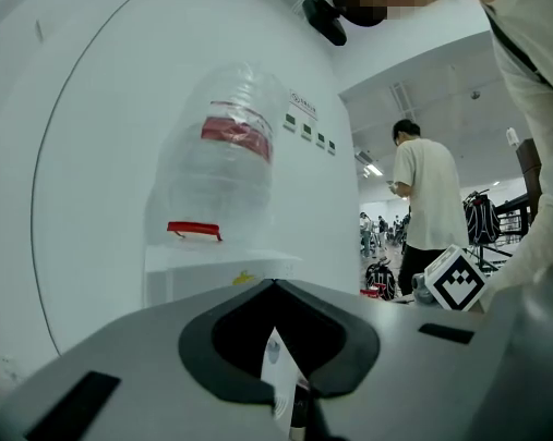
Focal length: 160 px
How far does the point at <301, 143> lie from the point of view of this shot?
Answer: approx. 835 millimeters
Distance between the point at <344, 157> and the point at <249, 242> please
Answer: approx. 1136 millimeters
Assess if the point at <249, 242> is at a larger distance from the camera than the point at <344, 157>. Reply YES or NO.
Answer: NO
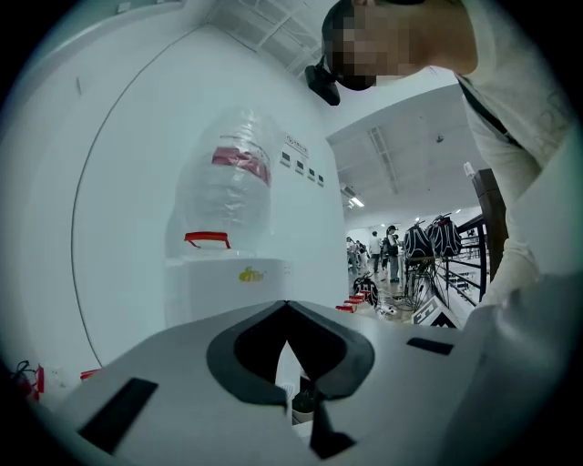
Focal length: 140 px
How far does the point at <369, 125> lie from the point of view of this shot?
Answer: approx. 1177 millimeters
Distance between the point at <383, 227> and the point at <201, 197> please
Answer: approx. 6669 millimeters
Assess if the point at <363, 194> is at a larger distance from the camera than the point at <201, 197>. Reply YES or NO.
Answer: YES
